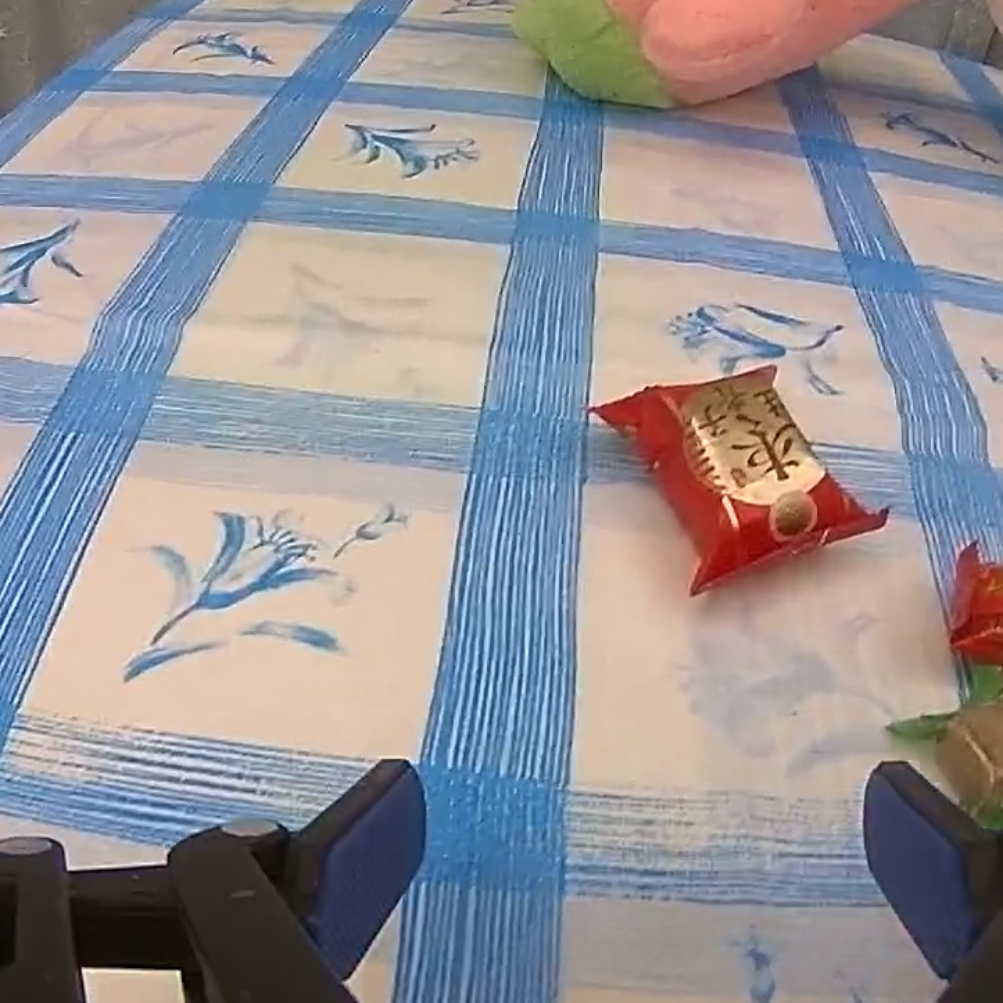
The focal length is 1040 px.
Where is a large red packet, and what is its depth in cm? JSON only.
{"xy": [726, 448], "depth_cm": 23.6}
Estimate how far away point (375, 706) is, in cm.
20.1
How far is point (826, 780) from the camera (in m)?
0.206
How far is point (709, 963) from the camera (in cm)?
17.4
